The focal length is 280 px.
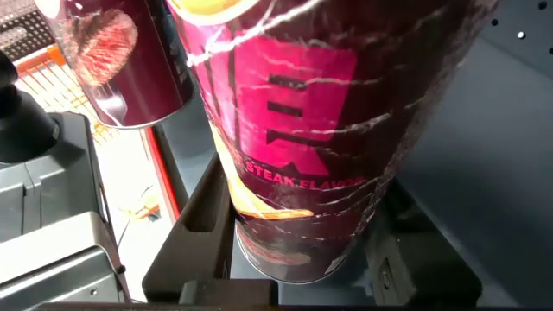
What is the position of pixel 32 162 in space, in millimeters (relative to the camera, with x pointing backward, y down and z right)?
(-400, 11, -342)

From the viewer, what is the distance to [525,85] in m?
0.22

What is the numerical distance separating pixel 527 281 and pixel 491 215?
3.9cm

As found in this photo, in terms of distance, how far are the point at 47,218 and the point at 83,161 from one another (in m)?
0.09

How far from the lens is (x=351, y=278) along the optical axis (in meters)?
0.17

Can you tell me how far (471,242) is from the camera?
172mm

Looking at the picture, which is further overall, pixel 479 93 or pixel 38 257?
pixel 38 257

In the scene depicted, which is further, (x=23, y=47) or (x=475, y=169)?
(x=23, y=47)

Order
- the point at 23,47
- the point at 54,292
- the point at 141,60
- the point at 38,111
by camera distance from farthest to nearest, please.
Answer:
the point at 23,47 → the point at 38,111 → the point at 54,292 → the point at 141,60

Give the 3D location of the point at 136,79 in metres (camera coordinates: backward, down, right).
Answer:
(-0.170, -0.046, -0.083)

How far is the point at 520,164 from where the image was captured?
0.635 ft

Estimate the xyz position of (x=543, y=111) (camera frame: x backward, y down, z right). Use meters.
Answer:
(-0.209, -0.033, 0.201)

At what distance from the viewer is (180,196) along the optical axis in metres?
0.21

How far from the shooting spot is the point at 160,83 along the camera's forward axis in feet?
0.59

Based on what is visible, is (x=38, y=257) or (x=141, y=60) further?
(x=38, y=257)

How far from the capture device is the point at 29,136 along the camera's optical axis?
0.39 metres

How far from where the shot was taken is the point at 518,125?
0.679ft

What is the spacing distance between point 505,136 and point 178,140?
0.25m

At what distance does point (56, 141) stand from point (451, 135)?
0.50 meters

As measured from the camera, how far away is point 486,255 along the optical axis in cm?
16.7

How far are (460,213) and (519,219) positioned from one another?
34 millimetres

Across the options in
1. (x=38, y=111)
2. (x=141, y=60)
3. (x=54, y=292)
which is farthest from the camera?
(x=38, y=111)

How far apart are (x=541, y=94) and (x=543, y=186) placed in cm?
7.9
